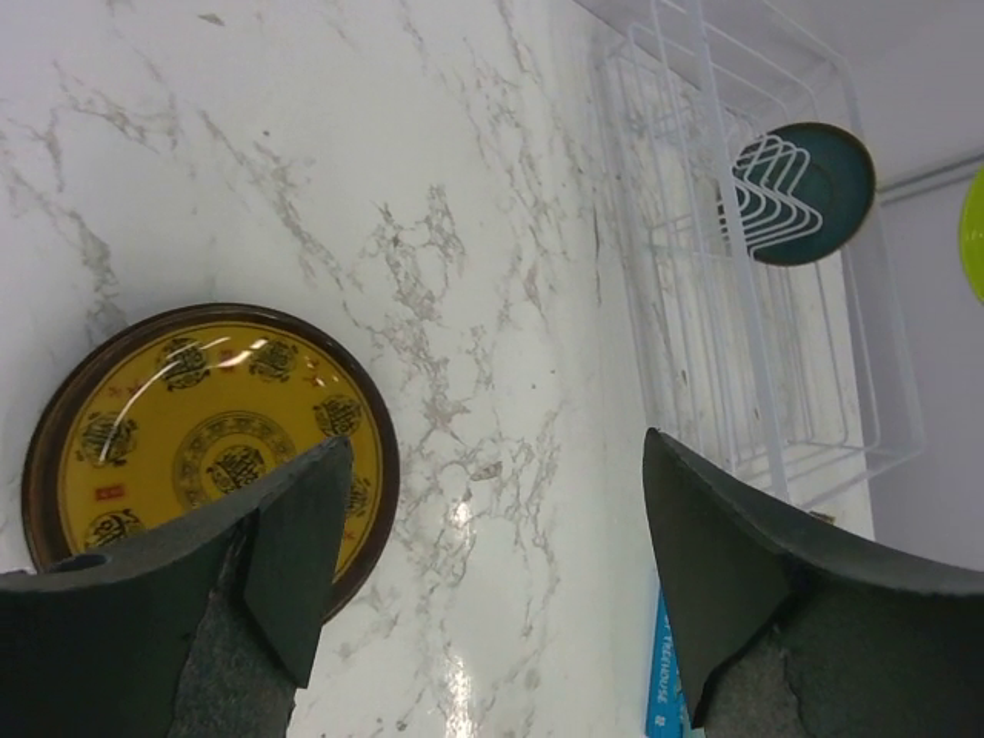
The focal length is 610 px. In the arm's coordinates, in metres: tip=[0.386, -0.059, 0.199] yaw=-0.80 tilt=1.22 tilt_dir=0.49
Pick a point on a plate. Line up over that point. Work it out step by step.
Plate: at (206, 395)
Where the gripper would land: (264, 485)
Error right in the picture ~ -0.033 m
Error up in the picture ~ 0.038 m
Picture right, in the arm's axes = (cos(yaw), sin(yaw)) = (cos(-0.80), sin(-0.80)) = (0.697, -0.717)
Picture up, in the arm's axes = (-sin(yaw), cos(yaw)) = (0.717, 0.697)
Move = error right * picture right + error up * picture up = -0.033 * (0.697, -0.717) + 0.038 * (0.717, 0.697) = (0.004, 0.050) m
Target = tip + move = (0.386, -0.059) + (0.004, 0.050) = (0.390, -0.009) m
Distance to move = sqrt(0.004**2 + 0.050**2) = 0.050 m
Lined up before moving (within 0.02 m)? 0.050 >= 0.02, so no
